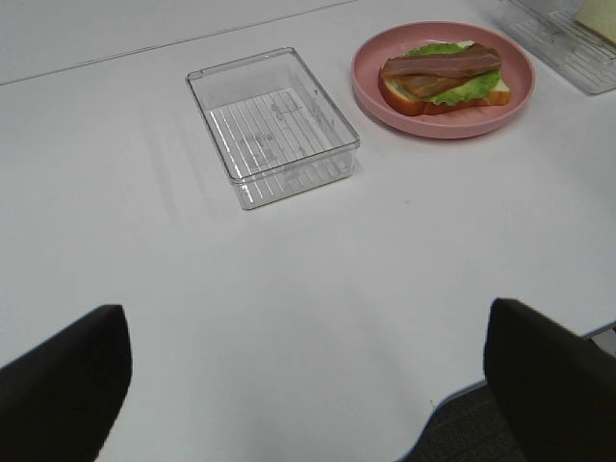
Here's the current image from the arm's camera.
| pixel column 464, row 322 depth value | 0.382 metres |
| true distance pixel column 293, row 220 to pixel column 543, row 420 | 0.369 metres |
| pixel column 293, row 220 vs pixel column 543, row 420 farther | Pixel column 293, row 220 |
